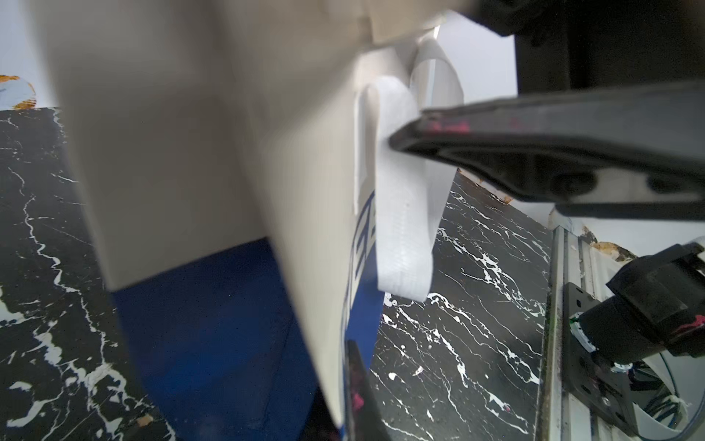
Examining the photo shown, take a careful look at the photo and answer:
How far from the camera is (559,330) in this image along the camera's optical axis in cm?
34.2

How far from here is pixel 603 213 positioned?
74 millimetres

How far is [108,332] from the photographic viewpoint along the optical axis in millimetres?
197

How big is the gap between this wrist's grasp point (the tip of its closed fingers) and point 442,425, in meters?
0.199

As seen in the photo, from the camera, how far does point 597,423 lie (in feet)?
0.875

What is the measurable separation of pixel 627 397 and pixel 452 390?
0.234 meters

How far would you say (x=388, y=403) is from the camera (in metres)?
0.220

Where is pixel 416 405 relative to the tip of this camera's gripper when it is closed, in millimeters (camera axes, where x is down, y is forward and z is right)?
(113, 131, 65)

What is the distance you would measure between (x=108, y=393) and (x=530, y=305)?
478mm

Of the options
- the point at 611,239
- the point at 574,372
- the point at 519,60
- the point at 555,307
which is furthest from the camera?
the point at 611,239

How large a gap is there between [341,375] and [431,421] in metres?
0.211

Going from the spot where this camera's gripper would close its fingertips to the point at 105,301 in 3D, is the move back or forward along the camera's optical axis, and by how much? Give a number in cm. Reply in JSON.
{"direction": "forward", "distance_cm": 11.6}

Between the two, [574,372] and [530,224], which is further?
[530,224]

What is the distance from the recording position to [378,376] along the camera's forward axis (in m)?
0.233

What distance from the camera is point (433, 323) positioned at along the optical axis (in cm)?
29.3

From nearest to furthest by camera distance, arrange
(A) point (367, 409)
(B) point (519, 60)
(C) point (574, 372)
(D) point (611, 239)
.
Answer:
1. (A) point (367, 409)
2. (B) point (519, 60)
3. (C) point (574, 372)
4. (D) point (611, 239)

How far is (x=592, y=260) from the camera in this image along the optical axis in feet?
1.644

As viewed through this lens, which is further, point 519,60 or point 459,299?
point 459,299

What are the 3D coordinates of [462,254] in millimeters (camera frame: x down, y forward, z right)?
(60, 397, 190)

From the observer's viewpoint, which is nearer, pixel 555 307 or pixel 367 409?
pixel 367 409

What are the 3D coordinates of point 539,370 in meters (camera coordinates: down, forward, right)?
(0.173, 0.291, 0.231)

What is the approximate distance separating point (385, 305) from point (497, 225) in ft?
1.113

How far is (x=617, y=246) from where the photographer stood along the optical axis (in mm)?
523

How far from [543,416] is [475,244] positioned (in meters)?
0.227

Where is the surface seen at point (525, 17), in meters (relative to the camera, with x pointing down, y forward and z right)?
(-0.065, 0.086, 0.063)

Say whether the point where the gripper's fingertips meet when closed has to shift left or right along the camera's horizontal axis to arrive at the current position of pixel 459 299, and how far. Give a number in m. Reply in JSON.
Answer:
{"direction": "right", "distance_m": 0.154}

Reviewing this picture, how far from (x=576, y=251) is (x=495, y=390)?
0.423 m
